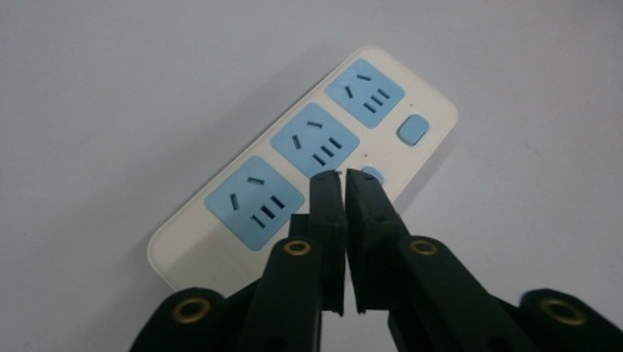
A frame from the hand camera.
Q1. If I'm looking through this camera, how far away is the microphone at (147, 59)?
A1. I'd need a view that shows the microphone, and this one doesn't.

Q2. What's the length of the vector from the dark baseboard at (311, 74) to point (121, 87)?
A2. The camera can't see the dark baseboard from here.

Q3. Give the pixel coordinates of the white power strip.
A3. (309, 154)

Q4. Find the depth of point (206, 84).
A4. Estimated at 7.9 inches.

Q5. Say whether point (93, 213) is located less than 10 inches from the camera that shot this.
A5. Yes

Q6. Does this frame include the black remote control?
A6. No

